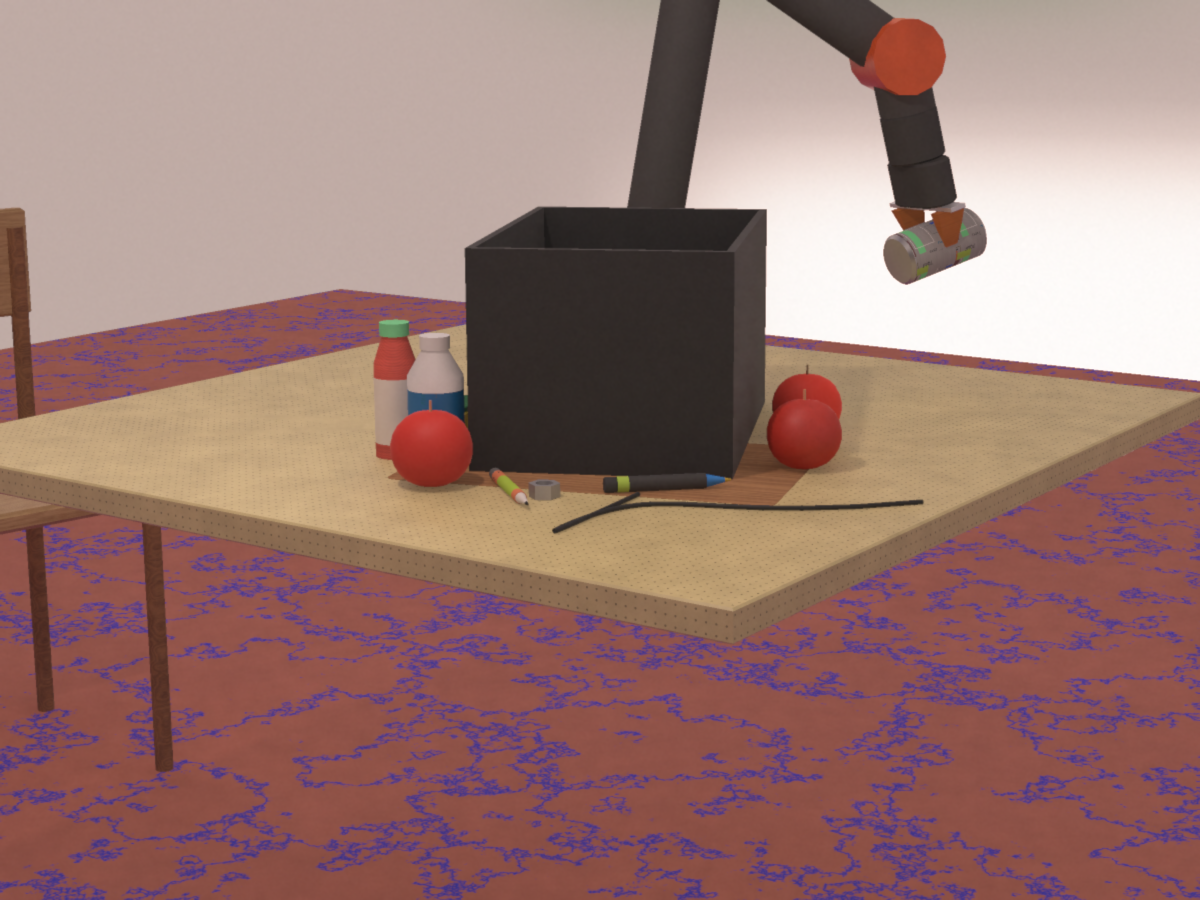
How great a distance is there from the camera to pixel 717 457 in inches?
79.47

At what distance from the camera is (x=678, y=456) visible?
2024 millimetres

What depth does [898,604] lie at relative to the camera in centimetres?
413.3

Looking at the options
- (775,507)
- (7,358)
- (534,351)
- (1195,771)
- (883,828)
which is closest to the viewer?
(775,507)

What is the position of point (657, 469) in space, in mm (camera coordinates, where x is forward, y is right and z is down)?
(2031, 56, 19)

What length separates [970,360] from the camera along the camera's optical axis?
6757mm

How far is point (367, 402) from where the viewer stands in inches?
94.52

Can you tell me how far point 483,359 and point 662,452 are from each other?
19.6 centimetres

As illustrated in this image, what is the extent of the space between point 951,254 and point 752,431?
54.3 cm

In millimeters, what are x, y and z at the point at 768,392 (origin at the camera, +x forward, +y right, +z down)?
(2446, 197, -67)

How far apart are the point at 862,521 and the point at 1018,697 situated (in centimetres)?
183.5

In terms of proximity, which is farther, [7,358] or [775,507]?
[7,358]

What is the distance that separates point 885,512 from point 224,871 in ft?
4.545

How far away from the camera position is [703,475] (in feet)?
6.492

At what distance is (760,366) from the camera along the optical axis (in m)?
2.311

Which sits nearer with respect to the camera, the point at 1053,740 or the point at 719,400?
the point at 719,400

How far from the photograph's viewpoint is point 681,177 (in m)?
2.553

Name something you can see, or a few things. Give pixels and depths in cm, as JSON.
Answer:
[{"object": "bottle", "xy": [391, 382], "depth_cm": 209.5}, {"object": "marker", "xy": [660, 482], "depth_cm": 197.0}]
